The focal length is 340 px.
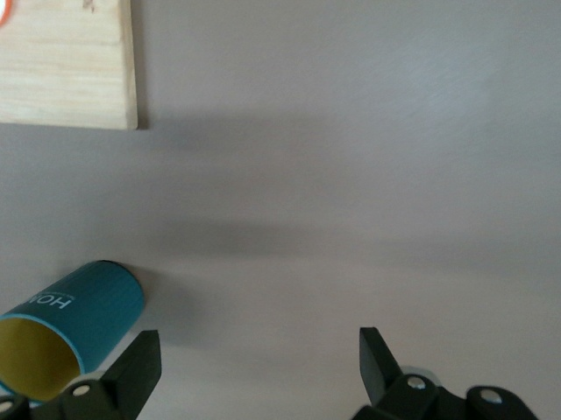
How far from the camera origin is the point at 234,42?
0.842ft

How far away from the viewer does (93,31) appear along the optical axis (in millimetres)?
247

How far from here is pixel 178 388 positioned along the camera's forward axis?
364 millimetres

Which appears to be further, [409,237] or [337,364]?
[337,364]

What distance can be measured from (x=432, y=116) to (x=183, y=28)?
7.95 inches

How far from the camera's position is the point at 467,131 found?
0.258 meters

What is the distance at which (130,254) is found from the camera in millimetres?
321

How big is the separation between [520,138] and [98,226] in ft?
1.196

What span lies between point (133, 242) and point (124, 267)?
0.029 metres

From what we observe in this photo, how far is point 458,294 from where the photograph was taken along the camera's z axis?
299 mm

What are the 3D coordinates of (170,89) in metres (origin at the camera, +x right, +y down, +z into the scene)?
(-0.090, -0.098, 0.271)

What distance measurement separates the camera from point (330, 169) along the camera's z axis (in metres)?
0.278

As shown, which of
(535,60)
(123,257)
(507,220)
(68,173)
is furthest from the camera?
(123,257)

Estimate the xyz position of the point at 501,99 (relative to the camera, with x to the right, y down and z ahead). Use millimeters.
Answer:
(163, -83, 250)

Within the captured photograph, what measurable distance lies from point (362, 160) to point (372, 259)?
88mm

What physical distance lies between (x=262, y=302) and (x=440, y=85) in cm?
23.7

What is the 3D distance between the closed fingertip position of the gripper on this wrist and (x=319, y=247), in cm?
14.5

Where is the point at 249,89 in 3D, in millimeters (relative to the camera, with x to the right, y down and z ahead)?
(-26, -96, 266)

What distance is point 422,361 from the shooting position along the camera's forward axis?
1.060ft

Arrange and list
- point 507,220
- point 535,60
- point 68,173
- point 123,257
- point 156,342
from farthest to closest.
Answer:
point 123,257, point 68,173, point 507,220, point 535,60, point 156,342

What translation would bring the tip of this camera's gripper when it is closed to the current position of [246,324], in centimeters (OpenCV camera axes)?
(-2.4, 5.1, 16.7)

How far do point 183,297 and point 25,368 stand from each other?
135mm

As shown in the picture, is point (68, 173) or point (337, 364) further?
point (337, 364)

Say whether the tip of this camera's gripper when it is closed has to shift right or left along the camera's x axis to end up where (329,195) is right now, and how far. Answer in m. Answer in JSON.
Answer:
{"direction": "right", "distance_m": 0.050}

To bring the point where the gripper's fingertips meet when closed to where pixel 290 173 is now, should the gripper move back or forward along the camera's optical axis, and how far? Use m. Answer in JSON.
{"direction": "forward", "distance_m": 0.118}

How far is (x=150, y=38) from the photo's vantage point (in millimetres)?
261

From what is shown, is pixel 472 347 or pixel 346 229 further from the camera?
pixel 472 347
